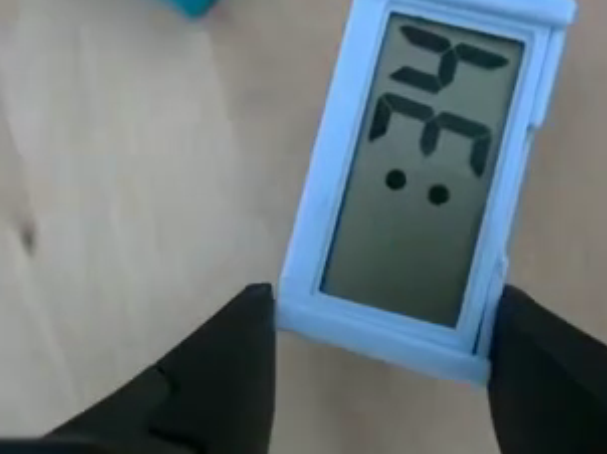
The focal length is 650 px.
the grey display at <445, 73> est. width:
0.02m
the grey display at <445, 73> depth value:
0.10m
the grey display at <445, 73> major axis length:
0.05m
